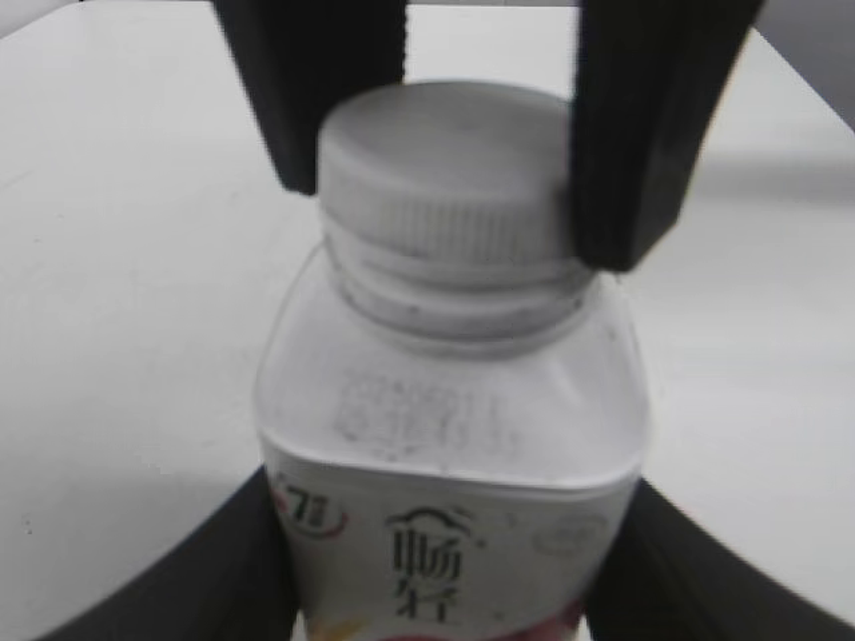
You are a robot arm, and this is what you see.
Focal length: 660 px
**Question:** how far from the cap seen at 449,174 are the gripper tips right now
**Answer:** roughly 0.068 meters

